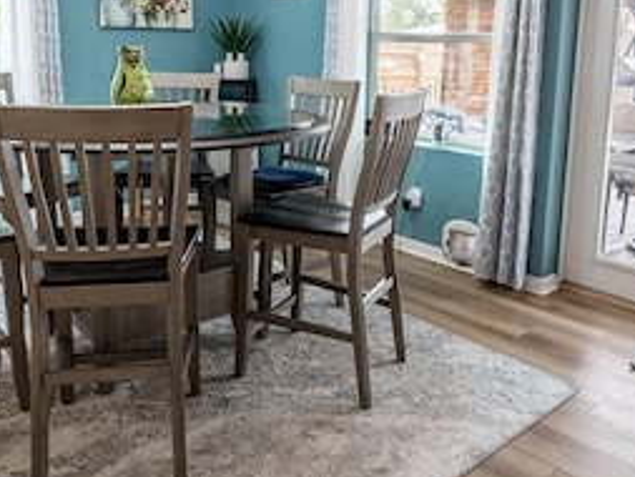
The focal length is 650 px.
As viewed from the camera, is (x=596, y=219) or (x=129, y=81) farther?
(x=596, y=219)

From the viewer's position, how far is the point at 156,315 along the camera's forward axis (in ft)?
8.07

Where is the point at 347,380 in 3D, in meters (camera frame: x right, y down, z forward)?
(0.11, 0.49, 2.43)

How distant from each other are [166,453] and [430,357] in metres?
1.08

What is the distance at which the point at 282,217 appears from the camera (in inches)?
90.1

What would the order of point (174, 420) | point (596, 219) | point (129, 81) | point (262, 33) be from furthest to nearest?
point (262, 33)
point (596, 219)
point (129, 81)
point (174, 420)

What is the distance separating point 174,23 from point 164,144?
311 cm

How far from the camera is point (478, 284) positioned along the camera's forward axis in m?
3.38

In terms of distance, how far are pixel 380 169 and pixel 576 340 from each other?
49.3 inches

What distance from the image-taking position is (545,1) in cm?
294

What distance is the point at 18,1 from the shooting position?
3.50m

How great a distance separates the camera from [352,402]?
2.29 metres

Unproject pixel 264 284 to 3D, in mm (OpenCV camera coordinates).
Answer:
(-206, 160, 2543)

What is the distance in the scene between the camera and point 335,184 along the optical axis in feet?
9.38

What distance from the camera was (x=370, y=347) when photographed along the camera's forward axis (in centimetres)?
268

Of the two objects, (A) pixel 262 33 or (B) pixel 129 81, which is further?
(A) pixel 262 33

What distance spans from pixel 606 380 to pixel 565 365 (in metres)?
0.15

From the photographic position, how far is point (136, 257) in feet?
5.57

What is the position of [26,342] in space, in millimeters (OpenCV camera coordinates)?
(-986, 334, 2245)

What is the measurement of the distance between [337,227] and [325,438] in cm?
66

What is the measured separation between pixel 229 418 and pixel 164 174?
36.3 inches

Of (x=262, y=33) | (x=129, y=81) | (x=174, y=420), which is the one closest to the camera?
(x=174, y=420)
